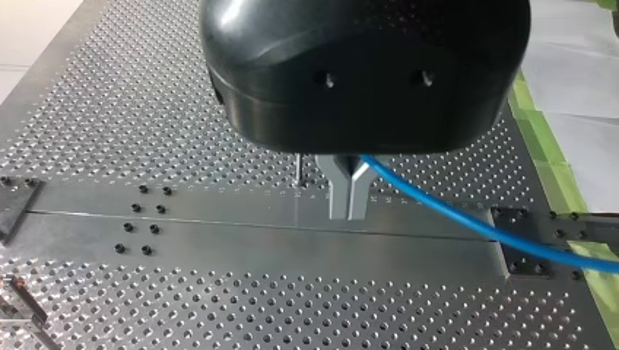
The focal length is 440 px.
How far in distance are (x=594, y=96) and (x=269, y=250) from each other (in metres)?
0.627

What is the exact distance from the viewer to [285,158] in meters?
0.623

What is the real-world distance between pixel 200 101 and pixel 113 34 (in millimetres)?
258

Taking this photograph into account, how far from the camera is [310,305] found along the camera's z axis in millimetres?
480

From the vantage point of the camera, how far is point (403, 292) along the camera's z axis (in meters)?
0.494

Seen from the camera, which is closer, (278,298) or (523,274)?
(278,298)

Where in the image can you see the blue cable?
(440,206)

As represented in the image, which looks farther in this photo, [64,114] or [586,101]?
[586,101]

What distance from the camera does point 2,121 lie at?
637 mm

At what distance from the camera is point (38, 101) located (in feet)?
2.205

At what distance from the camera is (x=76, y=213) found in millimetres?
539

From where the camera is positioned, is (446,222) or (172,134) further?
(172,134)

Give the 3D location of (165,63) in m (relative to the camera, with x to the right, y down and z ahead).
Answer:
(-0.252, -0.213, 0.753)

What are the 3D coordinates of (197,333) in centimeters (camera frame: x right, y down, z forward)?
(-11.8, 14.6, 45.0)

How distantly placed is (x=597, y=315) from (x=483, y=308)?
0.126 metres

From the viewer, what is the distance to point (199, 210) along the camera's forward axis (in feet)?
1.814

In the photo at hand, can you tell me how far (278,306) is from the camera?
474mm
